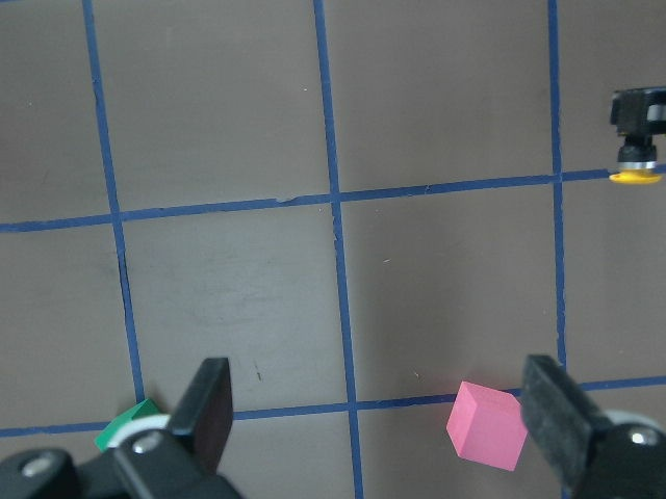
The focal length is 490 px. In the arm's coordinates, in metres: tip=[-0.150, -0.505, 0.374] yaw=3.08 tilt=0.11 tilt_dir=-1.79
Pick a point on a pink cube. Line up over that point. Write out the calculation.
Pink cube: pixel (486, 430)
Where the gripper would land: (354, 249)
Error right in the picture ~ 0.128 m
Error up in the picture ~ -0.177 m
Picture right, in the arm's axes = (cos(yaw), sin(yaw)) = (cos(3.08), sin(3.08)) = (-0.998, 0.062)
Picture up, in the arm's axes = (-sin(yaw), cos(yaw)) = (-0.062, -0.998)
Move = error right * picture right + error up * picture up = 0.128 * (-0.998, 0.062) + (-0.177) * (-0.062, -0.998) = (-0.117, 0.185) m
New position = tip + move = (-0.150, -0.505) + (-0.117, 0.185) = (-0.267, -0.320) m
Length of the move = sqrt((-0.117)**2 + 0.185**2) = 0.219 m
Lined up already (within 0.02 m)? 0.219 >= 0.02, so no
